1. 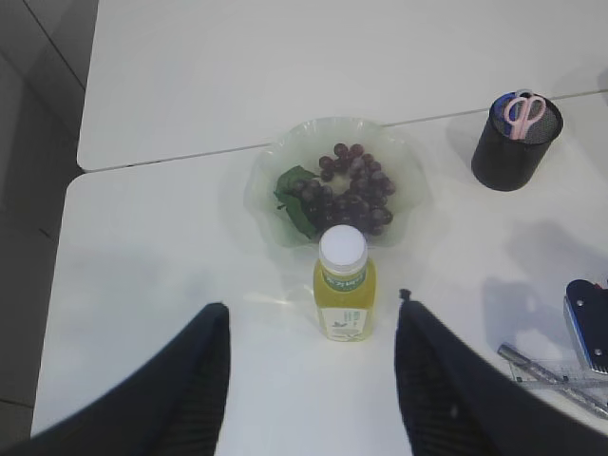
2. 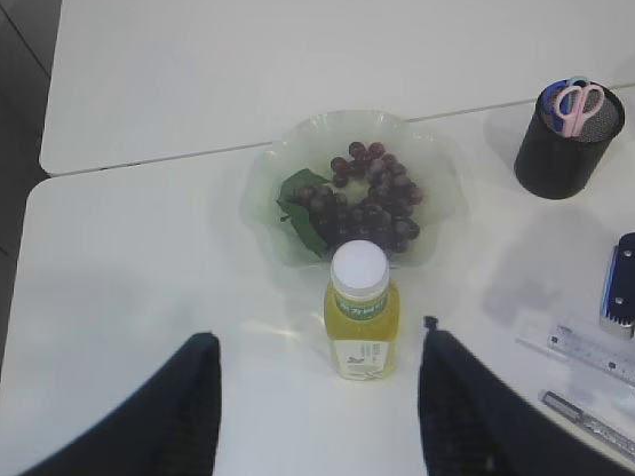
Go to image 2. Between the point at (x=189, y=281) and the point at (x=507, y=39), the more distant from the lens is the point at (x=507, y=39).
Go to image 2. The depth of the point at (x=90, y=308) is 62.0cm.
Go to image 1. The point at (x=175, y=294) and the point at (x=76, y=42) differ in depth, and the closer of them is the point at (x=175, y=294).
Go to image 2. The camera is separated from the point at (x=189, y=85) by 77.5cm.
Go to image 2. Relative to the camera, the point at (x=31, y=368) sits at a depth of 59.3cm.
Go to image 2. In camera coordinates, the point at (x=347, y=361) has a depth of 49.8cm.
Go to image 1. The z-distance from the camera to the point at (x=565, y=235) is 59.3cm.
